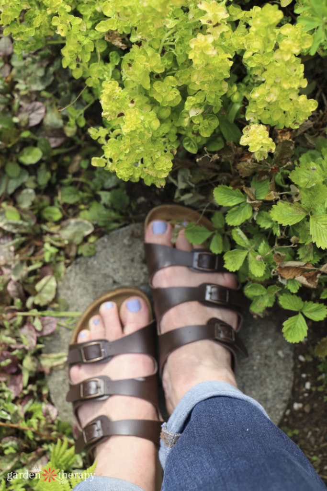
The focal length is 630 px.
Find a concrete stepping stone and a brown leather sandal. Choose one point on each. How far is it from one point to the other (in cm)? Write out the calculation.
Concrete stepping stone: at (133, 272), depth ≈ 87.1 cm
Brown leather sandal: at (108, 385), depth ≈ 82.2 cm
Gap across the image ≈ 14.8 cm
Depth gap = 87.1 − 82.2 = 4.9 cm
Total distance = √(gap across the image² + depth gap²) = √(14.8² + 4.9²) = 15.6 cm
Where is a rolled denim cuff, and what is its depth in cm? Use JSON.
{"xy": [188, 406], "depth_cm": 72.3}
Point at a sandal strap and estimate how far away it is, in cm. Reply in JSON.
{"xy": [199, 295], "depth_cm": 81.2}
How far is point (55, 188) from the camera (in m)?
0.877
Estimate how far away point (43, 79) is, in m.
0.821
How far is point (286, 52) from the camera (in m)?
0.539
